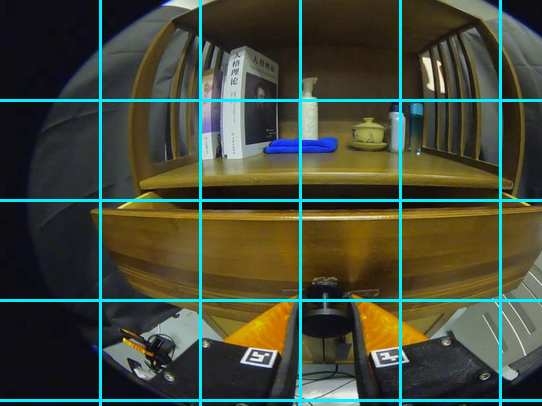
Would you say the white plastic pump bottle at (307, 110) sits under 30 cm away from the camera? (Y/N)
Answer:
N.
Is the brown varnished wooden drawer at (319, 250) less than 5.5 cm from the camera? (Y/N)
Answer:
N.
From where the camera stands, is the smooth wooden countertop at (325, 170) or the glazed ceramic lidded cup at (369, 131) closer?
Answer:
smooth wooden countertop
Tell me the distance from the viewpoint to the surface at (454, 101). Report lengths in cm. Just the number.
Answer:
23.9
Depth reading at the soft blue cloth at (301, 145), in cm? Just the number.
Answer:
38.4
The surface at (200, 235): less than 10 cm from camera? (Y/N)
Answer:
N.
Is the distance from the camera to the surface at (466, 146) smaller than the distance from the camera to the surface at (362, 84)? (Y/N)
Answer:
Y.
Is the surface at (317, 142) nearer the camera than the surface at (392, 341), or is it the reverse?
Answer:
surface at (392, 341)
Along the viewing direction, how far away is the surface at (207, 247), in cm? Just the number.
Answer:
15.1
